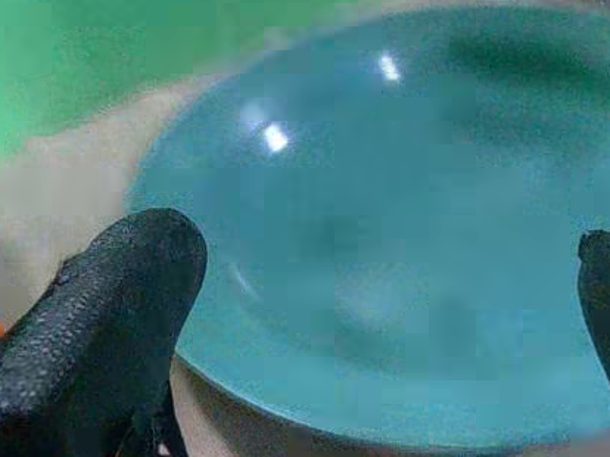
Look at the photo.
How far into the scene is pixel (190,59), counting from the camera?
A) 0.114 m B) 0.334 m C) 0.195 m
B
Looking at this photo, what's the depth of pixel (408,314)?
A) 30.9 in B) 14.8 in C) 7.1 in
C
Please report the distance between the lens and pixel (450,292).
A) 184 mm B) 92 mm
A
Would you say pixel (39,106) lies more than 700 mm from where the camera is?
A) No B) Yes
A
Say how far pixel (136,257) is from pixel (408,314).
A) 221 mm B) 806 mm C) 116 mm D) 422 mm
C
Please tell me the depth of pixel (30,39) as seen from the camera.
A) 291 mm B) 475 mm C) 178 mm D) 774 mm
A
